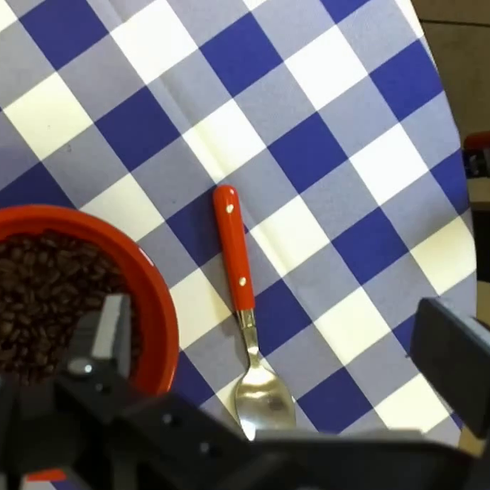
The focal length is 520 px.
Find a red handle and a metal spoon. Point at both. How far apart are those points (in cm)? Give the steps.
Red handle: pixel (226, 201), depth ≈ 35.0 cm
Metal spoon: pixel (264, 402), depth ≈ 36.9 cm
Gap in the image plane ≈ 14.4 cm
Depth gap = 36.9 - 35.0 = 1.9 cm
Total distance = √(gap in the image plane² + depth gap²) = √(14.4² + 1.9²) = 14.5 cm
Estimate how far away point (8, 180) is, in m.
0.35
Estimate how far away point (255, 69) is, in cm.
35.7
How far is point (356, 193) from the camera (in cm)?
37.0
